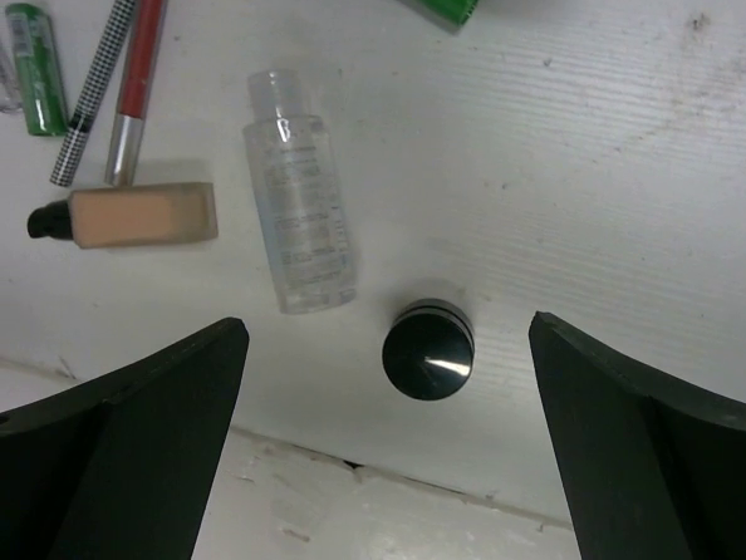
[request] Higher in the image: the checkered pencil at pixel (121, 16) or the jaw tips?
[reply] the checkered pencil at pixel (121, 16)
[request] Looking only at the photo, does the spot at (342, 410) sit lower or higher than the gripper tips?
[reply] lower
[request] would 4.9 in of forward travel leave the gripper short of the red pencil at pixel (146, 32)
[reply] yes
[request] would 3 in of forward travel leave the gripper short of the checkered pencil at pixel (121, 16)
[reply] yes
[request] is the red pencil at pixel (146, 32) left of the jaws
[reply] yes
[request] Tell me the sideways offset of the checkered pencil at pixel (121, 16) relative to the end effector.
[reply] left 147 mm
